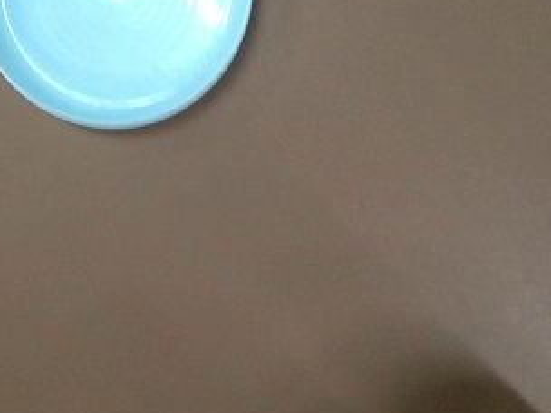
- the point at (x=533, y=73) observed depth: 475mm
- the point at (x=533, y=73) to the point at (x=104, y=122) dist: 288mm
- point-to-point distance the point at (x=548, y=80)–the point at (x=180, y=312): 297mm
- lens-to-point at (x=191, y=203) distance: 488mm
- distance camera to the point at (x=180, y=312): 496mm
